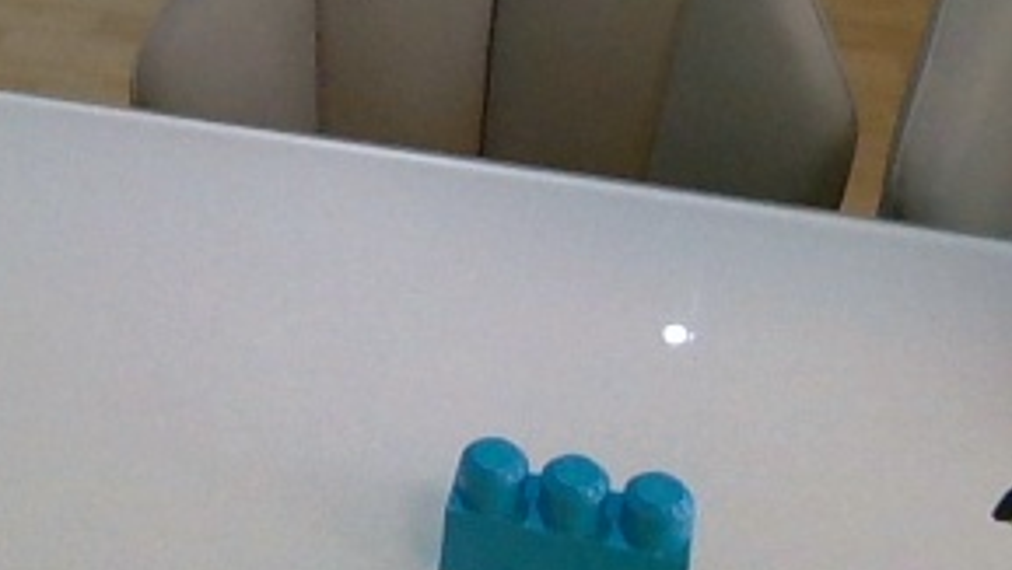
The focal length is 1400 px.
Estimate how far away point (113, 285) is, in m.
0.751
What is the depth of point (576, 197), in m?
0.843
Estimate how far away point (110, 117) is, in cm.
90.5
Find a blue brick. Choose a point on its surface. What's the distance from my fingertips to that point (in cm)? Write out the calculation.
Where the fingertips would meet: pixel (461, 455), depth ≈ 10.2 cm
Blue brick: pixel (558, 536), depth ≈ 53.9 cm
Forward = object depth − fingertip depth = 53.9 − 10.2 = 43.7 cm
Right of the fingertips ≈ 7.6 cm
Down from the fingertips ≈ 12.4 cm
Straight-line distance = √(forward² + right² + down²) = √(43.7² + 7.6² + 12.4²) = 46.1 cm
